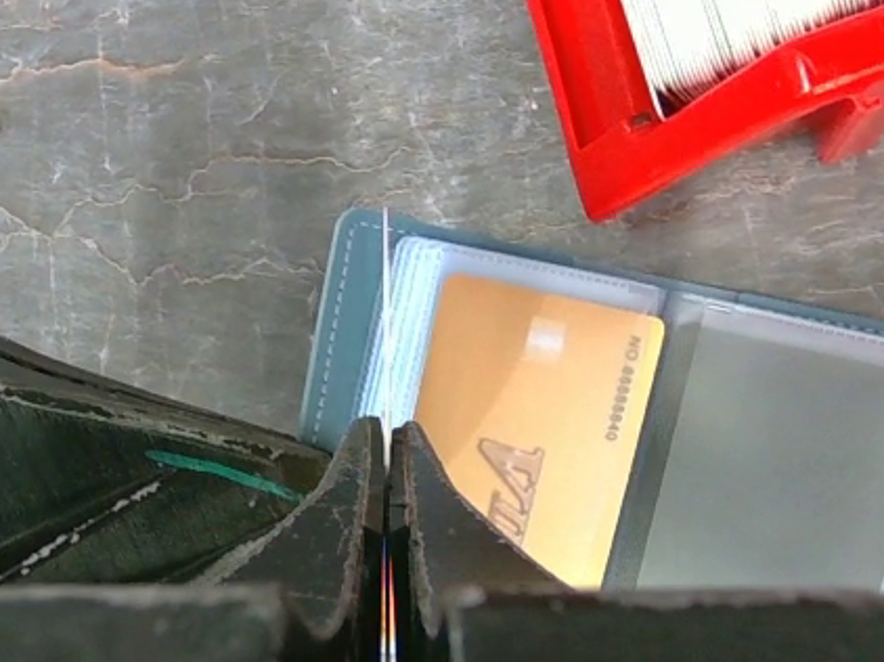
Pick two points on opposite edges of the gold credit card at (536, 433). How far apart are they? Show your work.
Physical size ≈ 5.0 cm
Opposite edges: (417, 406), (633, 455)
Apparent size = √((633 − 417)² + (455 − 406)²) = 221 px
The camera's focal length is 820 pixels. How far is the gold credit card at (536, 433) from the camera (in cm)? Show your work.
Depth = focal length × physical size ÷ apparent size = 820 × 5.0 ÷ 221 = 18.6 cm
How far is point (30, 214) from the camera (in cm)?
27.6
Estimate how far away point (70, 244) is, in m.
0.270
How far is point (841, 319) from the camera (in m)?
0.184
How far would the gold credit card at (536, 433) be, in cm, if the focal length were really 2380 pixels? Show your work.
Depth = focal length × physical size ÷ apparent size = 2380 × 5.0 ÷ 221 = 53.8 cm
